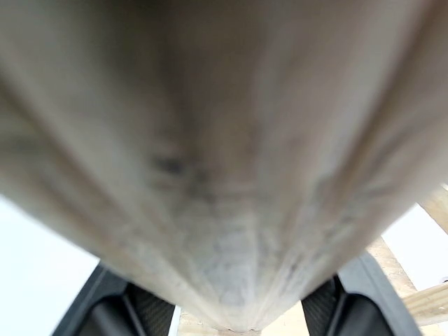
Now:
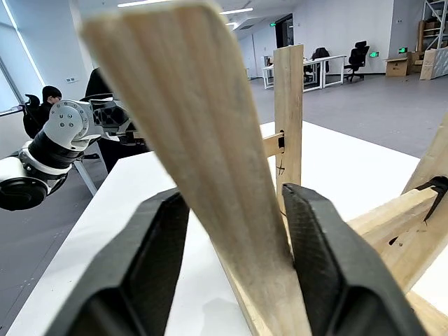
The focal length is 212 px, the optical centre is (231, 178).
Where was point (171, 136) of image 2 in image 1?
moved
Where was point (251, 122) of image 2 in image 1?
moved
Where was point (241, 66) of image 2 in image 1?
moved
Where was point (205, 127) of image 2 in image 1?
moved
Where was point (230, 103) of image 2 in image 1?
moved
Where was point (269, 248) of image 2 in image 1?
moved
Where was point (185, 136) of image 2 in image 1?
moved
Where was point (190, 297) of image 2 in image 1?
out of view
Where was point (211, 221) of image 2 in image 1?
moved
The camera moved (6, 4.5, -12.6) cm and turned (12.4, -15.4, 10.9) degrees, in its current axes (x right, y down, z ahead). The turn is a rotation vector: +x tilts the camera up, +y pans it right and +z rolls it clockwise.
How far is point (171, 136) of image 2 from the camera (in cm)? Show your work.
Same point in image 1: it moved, so can't triangulate
Depth by eye ≈ 6.0 cm
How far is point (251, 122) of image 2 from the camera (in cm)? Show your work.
Same point in image 1: it moved, so can't triangulate
Depth by eye ≈ 6.6 cm
